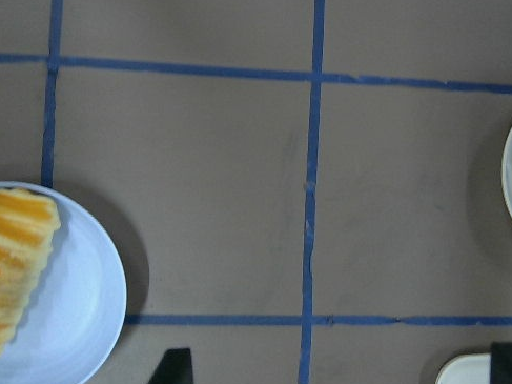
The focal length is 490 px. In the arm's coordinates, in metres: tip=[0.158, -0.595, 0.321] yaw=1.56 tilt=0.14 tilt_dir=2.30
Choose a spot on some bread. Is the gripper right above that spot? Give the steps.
Bread: pixel (0, 269)
Going straight down, the gripper lands at: (281, 235)
Offset right in the picture ~ -0.238 m
Offset up in the picture ~ -0.013 m
Picture right, in the arm's axes = (cos(yaw), sin(yaw)) = (cos(1.56), sin(1.56)) = (0.011, 1.000)
Picture up, in the arm's axes = (-sin(yaw), cos(yaw)) = (-1.000, 0.011)
Move = offset right * picture right + offset up * picture up = -0.238 * (0.011, 1.000) + (-0.013) * (-1.000, 0.011) = (0.010, -0.238) m
Target = tip + move = (0.158, -0.595) + (0.010, -0.238) = (0.168, -0.833) m
Length of the move = sqrt(0.010**2 + (-0.238)**2) = 0.238 m
Lined up (within 0.02 m)? 0.238 >= 0.02, so no
